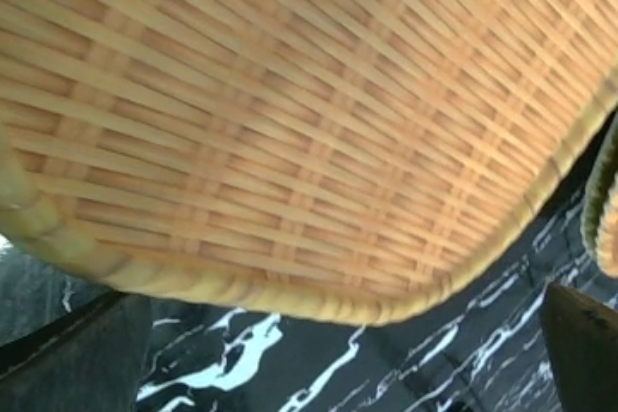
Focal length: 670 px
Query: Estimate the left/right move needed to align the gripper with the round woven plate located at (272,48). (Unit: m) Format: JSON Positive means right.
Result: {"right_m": -0.017}
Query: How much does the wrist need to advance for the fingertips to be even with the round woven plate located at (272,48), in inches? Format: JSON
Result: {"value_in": 1.4}
